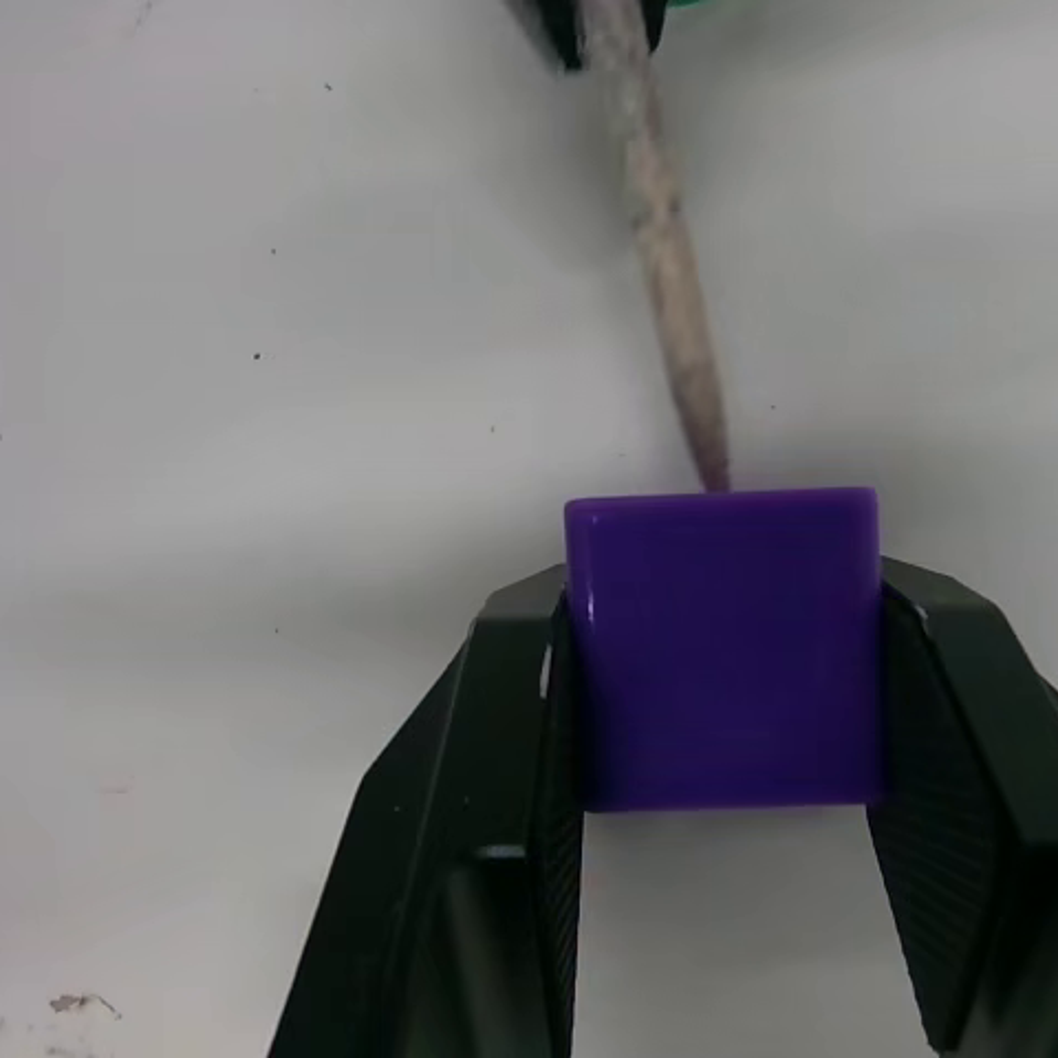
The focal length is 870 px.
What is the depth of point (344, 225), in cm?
11.0
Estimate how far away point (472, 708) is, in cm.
6.7
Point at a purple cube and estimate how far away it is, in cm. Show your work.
Pixel: (726, 640)
Opposite edges: (720, 495), (734, 808)
Apparent size = √((734 - 720)² + (808 - 495)²) = 313 px
Actual size ≈ 2.8 cm
Depth = focal length × actual size / apparent size = 870 × 2.8 / 313 = 7.8 cm
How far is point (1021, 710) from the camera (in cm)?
6.5
